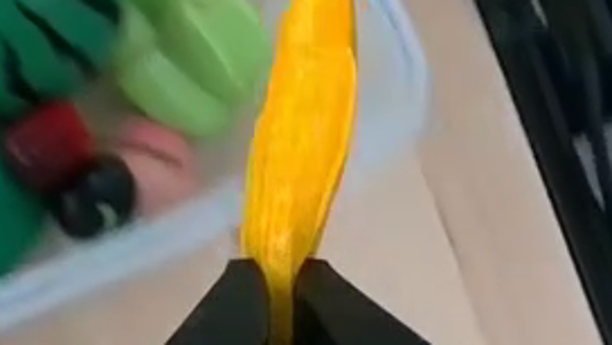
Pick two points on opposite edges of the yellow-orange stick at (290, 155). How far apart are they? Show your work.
True size ≈ 1.4 cm
Edge pixels: (252, 146), (342, 168)
Size in pixels = sqrt((342 - 252)^2 + (168 - 146)^2) = 93 px
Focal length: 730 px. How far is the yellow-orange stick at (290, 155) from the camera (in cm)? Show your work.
Distance = focal length * true size / size in pixels = 730 * 1.4 / 93 = 11.0 cm
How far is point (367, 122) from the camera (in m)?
0.18
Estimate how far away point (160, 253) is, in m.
0.16
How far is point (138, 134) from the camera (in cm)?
21.6
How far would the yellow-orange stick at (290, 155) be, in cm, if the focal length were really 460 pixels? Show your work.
Distance = focal length * true size / size in pixels = 460 * 1.4 / 93 = 6.9 cm
